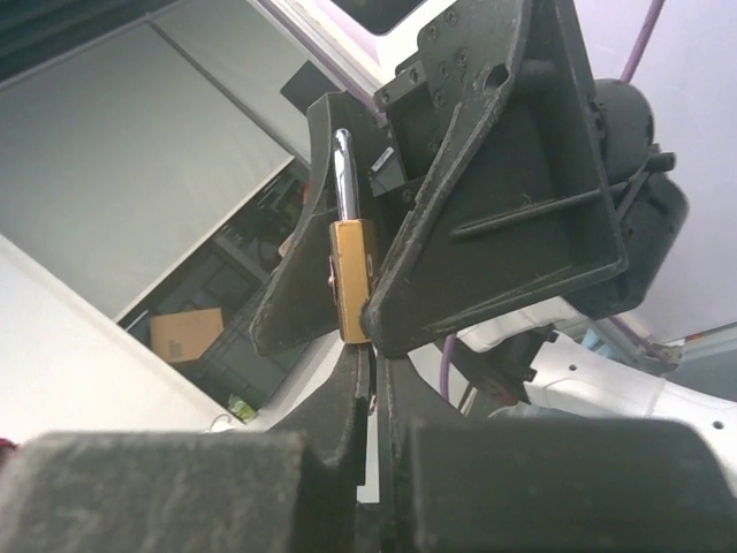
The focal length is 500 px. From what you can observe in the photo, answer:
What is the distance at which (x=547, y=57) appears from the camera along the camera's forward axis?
0.474 feet

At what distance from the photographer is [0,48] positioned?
227.4cm

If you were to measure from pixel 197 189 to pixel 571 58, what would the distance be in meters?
2.701

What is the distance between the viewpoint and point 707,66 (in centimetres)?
48.3

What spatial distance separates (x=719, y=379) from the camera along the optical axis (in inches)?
24.50

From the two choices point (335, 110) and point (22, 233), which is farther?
point (22, 233)

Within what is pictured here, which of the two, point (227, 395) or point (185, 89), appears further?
point (185, 89)

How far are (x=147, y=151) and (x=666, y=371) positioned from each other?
255.7 cm

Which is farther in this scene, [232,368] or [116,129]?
[116,129]

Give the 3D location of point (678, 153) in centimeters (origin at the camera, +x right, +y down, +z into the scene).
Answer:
(35.1, -13.9, 55.1)

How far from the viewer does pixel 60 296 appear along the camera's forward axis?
6.675 ft

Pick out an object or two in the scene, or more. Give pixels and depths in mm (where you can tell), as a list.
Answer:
- key (370, 401)
- padlock (350, 282): 128 mm

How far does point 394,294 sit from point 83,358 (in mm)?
2197

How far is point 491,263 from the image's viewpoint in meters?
0.136

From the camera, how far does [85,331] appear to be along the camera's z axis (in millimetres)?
2029

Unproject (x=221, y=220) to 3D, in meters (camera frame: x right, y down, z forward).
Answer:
(-0.766, -0.292, 2.640)

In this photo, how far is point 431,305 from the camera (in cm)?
12.6

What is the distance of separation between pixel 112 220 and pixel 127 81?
833 mm
